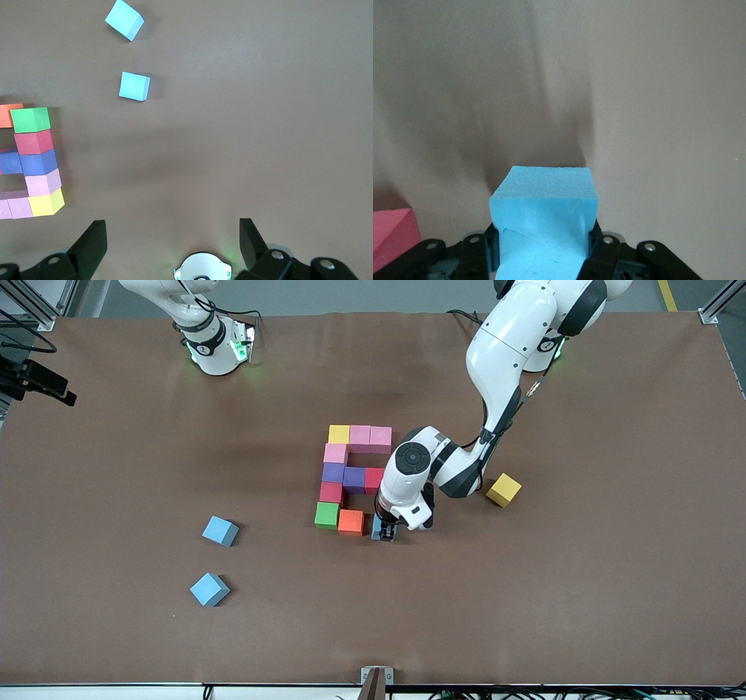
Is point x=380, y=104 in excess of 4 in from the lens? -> yes
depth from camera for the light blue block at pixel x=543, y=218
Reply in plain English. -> It's about 4.8 in away.
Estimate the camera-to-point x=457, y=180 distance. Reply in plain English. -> Around 6.7 in.
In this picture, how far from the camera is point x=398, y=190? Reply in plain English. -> 6.6 in from the camera.
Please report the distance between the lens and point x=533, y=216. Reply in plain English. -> Estimated at 4.8 in.
